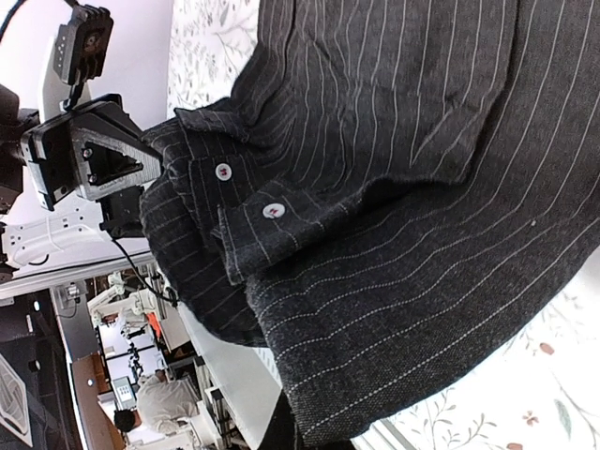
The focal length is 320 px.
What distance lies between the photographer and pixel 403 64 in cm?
13.8

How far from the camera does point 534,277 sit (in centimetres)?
9.1

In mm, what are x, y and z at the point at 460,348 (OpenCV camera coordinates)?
(47, 37, 83)

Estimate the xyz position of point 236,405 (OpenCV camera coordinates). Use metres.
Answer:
(-0.140, 0.391, 0.603)

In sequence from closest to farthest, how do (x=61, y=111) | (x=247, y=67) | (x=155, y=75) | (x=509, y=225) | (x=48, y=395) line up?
(x=509, y=225) → (x=61, y=111) → (x=247, y=67) → (x=155, y=75) → (x=48, y=395)

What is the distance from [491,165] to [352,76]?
9.2 centimetres

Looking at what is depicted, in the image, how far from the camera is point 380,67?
149 millimetres

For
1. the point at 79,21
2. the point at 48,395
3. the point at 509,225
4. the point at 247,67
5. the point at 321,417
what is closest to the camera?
the point at 321,417

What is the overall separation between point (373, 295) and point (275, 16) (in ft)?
0.72

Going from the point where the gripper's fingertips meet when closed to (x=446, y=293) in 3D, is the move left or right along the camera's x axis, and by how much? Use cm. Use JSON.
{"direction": "right", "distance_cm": 4.7}

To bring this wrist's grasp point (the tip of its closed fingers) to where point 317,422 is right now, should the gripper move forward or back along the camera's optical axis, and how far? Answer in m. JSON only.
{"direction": "back", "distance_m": 0.028}

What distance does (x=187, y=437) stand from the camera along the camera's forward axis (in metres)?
0.83

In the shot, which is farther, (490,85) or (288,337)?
(490,85)

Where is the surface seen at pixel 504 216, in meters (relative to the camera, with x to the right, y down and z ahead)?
(0.082, -0.003, 0.112)

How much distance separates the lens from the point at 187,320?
826 millimetres

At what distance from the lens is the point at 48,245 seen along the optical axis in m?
0.39

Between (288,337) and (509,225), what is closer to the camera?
(288,337)

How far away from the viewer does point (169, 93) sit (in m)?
0.55

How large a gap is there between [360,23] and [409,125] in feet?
0.21

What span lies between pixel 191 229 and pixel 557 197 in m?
0.17

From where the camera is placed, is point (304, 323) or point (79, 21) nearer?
point (304, 323)

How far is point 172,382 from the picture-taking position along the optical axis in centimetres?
243.0

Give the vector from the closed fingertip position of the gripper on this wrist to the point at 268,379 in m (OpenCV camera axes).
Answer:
(-0.046, 0.156, 0.299)

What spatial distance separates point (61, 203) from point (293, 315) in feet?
1.60

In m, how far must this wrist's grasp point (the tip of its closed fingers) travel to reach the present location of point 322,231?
0.06

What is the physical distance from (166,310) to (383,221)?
143.1cm

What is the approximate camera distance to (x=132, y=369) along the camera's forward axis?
3.14m
